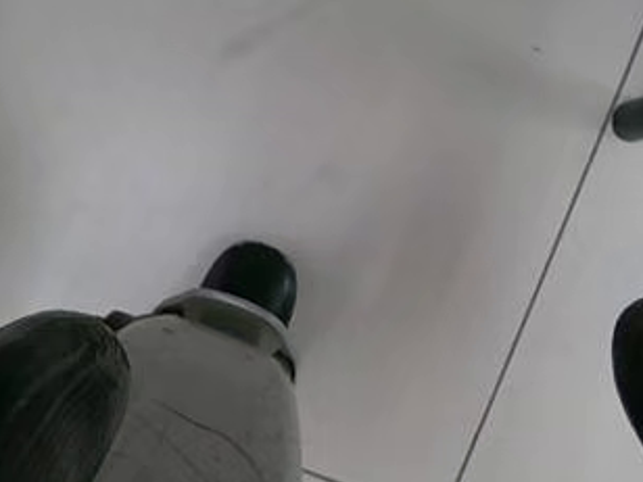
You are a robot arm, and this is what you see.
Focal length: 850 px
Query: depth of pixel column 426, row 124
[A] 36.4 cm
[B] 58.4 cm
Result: [B]
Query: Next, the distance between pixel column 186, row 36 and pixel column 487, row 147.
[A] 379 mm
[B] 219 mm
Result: [B]
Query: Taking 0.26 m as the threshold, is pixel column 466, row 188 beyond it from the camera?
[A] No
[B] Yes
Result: [B]
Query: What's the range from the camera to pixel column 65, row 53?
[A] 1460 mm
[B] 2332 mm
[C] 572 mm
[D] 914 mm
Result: [C]
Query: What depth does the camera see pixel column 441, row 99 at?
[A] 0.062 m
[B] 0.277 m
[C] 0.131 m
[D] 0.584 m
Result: [D]
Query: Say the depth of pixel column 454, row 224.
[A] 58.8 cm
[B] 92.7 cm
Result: [A]
